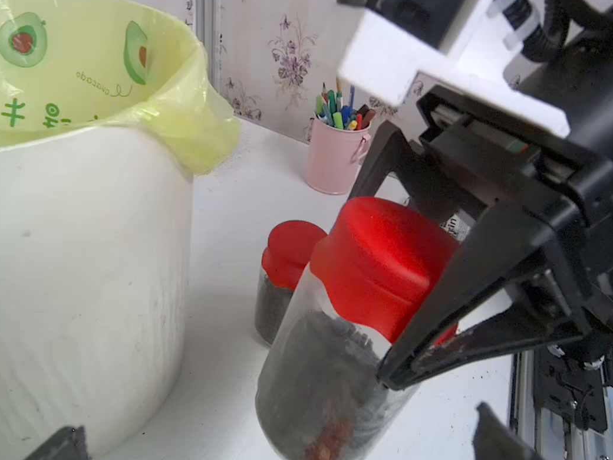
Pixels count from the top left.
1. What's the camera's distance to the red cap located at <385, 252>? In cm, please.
about 16.0 cm
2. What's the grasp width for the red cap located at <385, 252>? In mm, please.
about 47 mm
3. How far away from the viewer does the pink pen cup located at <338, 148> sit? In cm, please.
about 63.3 cm
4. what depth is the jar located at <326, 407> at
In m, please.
about 0.192 m
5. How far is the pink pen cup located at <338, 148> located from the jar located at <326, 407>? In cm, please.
about 48.5 cm
